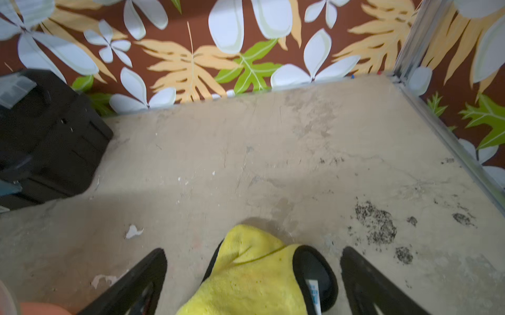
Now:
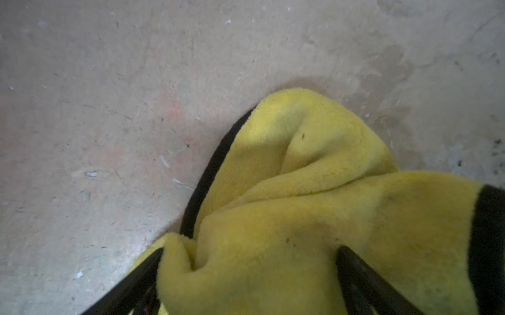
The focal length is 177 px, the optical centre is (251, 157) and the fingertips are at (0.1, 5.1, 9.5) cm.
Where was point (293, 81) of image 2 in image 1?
[244, 221]
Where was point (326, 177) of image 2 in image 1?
[251, 256]
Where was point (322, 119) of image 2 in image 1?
[247, 234]
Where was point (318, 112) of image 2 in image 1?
[245, 232]
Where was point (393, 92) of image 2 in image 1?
[288, 216]
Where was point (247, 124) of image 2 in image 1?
[222, 242]
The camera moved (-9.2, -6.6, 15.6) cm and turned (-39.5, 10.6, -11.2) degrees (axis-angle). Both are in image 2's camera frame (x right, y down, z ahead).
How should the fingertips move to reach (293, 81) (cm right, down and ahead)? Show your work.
In image 1: (244, 221)
Lens distortion: small
With the camera's turn undone = (244, 221) rotated by (39.5, -10.6, 11.2) degrees = (209, 88)
Parallax in x = 209 - 293 = -84 px
Pixels from centre = 209 - 251 = -42 px
Depth = (focal length · move right - pixels from centre · move ahead) / parallax = (177 · (-9.2) - (-42) · 15.6) / (-84) = (-1628.4 - (-655.2)) / (-84) = -973.2 / (-84) = 11.6 cm
Right of the camera ≈ 2.7 cm
Down from the camera ≈ -4.6 cm
From the fingertips = (right, down, depth) - fingertips = (2.7, -4.6, 11.6) - (0.1, 5.1, 9.5) = (2.6, -9.7, 2.1) cm
Between the fingers? no
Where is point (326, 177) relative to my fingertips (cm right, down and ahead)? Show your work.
In image 1: (251, 256)
Lens distortion: small
With the camera's turn undone = (251, 256) rotated by (39.5, -10.6, 11.2) degrees = (213, 121)
Parallax in x = 213 - 326 = -113 px
Pixels from centre = 213 - 251 = -38 px
Depth = (focal length · move right - pixels from centre · move ahead) / parallax = (177 · (-9.2) - (-38) · 15.6) / (-113) = (-1628.4 - (-592.8)) / (-113) = -1035.6 / (-113) = 9.2 cm
Right of the camera = (x - centre x) · depth / focal length = (326 - 251) · 9.2 / 177 = 3.9 cm
Down from the camera = (y - centre y) · depth / focal length = (177 - 157) · 9.2 / 177 = 1.0 cm
From the fingertips = (right, down, depth) - fingertips = (3.9, 1.0, 9.2) - (0.1, 5.1, 9.5) = (3.8, -4.1, -0.3) cm
Between the fingers? no
